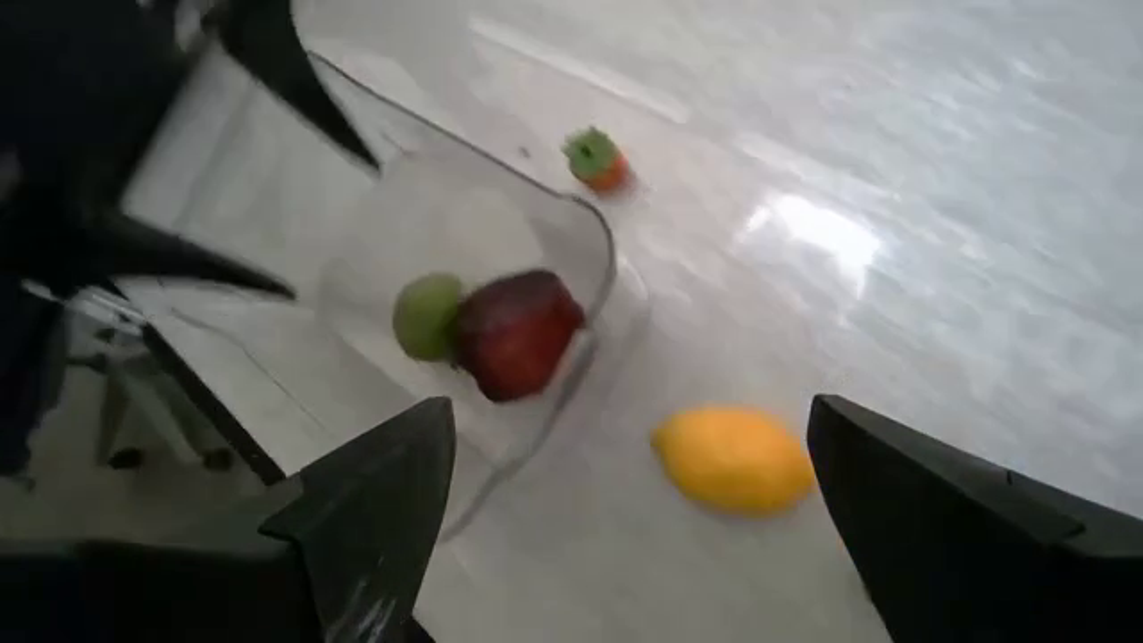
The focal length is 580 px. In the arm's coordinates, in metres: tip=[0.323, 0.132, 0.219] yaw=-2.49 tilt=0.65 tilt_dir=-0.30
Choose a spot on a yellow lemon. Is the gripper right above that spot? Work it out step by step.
Yellow lemon: pixel (736, 461)
Spot straight below the gripper: (756, 418)
Gap right in the picture: about -0.008 m
Gap up in the picture: about -0.020 m
Picture right, in the arm's axes = (cos(yaw), sin(yaw)) = (cos(-2.49), sin(-2.49)) = (-0.795, -0.606)
Picture up, in the arm's axes = (-sin(yaw), cos(yaw)) = (0.606, -0.795)
Move = gap right * picture right + gap up * picture up = -0.008 * (-0.795, -0.606) + (-0.020) * (0.606, -0.795) = (-0.006, 0.021) m
New position = tip + move = (0.323, 0.132) + (-0.006, 0.021) = (0.317, 0.153) m
Length of the move = sqrt((-0.006)^2 + 0.021^2) = 0.022 m
Lined up (within 0.02 m)? 0.022 >= 0.02, so no
